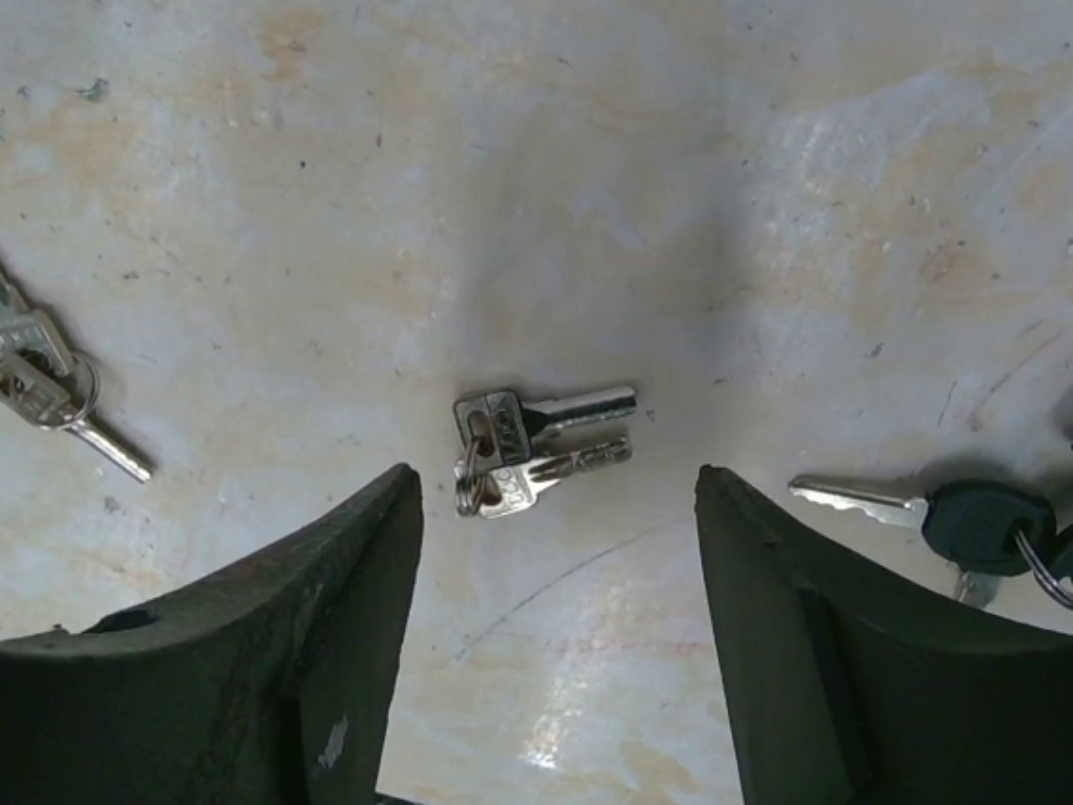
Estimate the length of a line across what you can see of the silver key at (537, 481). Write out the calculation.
Physical size ≈ 3.7 cm
Edge pixels: (483, 497), (630, 456)
Size in pixels = √((630 - 483)² + (497 - 456)²) = 153 px
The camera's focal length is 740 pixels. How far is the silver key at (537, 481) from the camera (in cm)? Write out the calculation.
Distance = focal length × physical size / size in pixels = 740 × 3.7 / 153 = 17.9 cm
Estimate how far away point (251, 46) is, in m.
0.138
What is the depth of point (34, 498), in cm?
18.6
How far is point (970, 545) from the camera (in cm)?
16.8
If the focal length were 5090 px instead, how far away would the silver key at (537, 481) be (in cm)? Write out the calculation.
Distance = focal length × physical size / size in pixels = 5090 × 3.7 / 153 = 123.1 cm
